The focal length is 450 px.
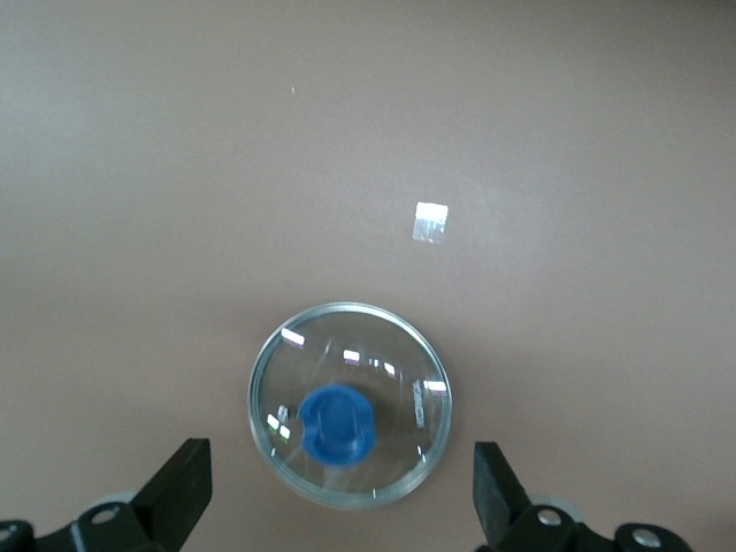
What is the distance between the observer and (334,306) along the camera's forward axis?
1.229 feet

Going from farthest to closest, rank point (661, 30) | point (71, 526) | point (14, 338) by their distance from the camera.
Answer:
1. point (14, 338)
2. point (661, 30)
3. point (71, 526)

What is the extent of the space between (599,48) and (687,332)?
0.760 ft

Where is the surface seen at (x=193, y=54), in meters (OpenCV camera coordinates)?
(-0.153, -0.194, 0.379)

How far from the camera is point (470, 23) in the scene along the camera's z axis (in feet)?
1.16

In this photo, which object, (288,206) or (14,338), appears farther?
(14,338)

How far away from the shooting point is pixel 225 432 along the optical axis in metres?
0.39

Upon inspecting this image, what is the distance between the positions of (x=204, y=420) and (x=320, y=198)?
22.0 cm

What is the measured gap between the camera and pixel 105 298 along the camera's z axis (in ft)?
1.31

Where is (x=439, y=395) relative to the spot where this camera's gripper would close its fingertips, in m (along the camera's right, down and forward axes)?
(0.067, 0.032, 0.204)

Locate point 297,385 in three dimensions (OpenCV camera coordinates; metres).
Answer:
(-0.064, 0.090, 0.382)

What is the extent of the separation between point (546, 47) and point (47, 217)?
0.45 meters

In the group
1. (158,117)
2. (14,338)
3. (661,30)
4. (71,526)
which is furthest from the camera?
(14,338)

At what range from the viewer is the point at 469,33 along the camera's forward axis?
0.35 m

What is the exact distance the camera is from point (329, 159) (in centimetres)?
37.0

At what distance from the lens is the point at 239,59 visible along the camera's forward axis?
14.77 inches

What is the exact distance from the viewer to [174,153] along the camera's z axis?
0.39 metres

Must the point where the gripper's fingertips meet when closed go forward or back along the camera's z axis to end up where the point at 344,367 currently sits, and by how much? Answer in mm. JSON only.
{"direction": "forward", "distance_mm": 212}

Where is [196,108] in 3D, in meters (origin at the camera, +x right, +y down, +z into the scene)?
(-0.151, -0.148, 0.381)

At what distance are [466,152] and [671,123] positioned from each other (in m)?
0.16

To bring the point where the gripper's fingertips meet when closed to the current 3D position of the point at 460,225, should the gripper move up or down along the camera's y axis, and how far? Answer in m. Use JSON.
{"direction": "up", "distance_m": 0.107}

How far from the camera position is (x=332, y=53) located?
0.37 meters

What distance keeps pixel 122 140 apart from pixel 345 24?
0.22 meters

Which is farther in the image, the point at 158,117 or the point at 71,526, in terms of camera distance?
the point at 158,117

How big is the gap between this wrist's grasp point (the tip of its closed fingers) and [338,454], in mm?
176

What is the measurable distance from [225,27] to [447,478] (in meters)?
0.42
